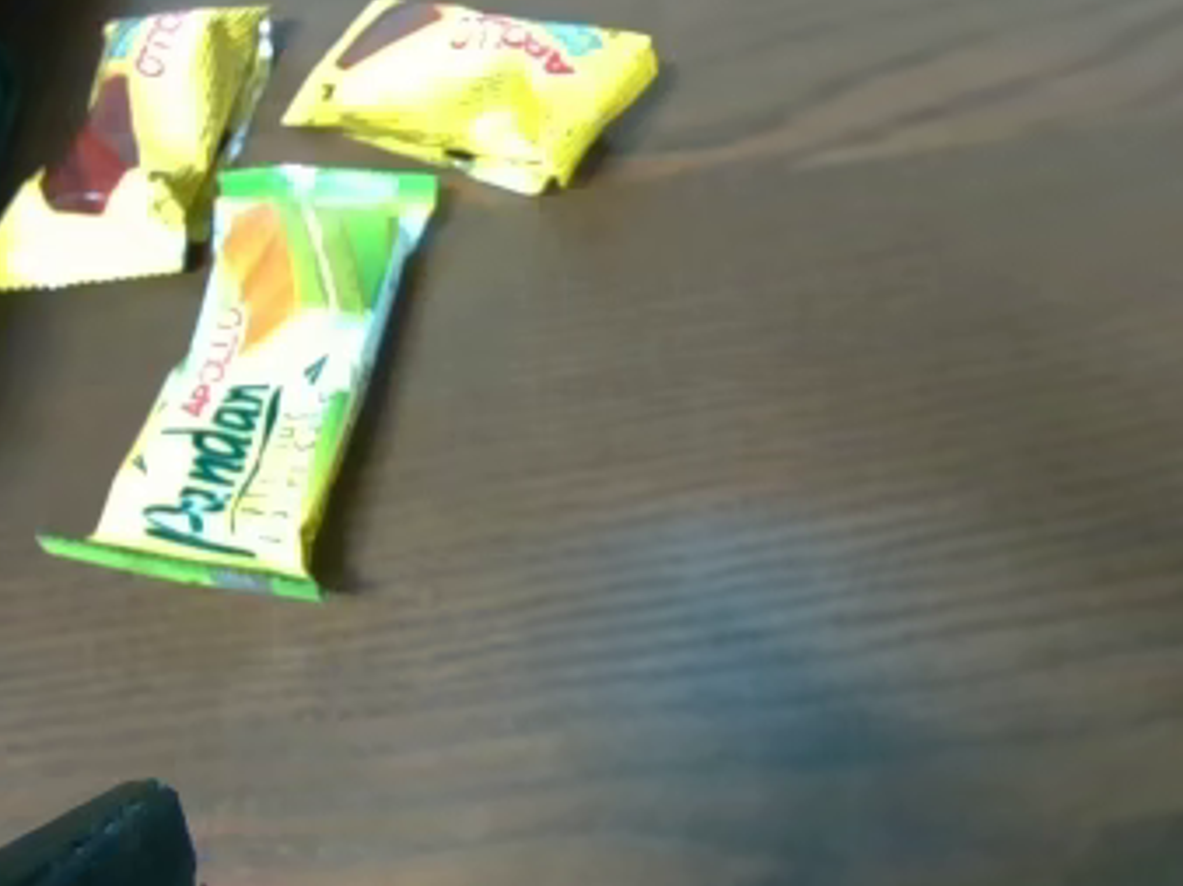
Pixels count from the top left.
need width of the yellow packet at (x=474, y=89)
Report lengths in mm. Just the number.
Answer:
40
distance from camera to the yellow packet at (x=474, y=89), in mm? Just the number.
Answer:
294
